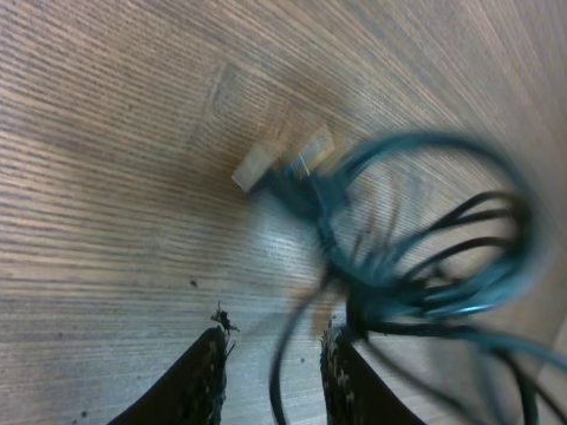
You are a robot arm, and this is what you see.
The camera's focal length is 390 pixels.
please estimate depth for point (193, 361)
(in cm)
7 centimeters.
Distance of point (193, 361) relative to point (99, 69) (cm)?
10 centimeters.
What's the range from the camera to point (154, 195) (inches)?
6 inches.
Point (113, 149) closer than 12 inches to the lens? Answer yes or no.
Yes.
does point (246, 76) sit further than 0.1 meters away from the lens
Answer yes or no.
Yes.
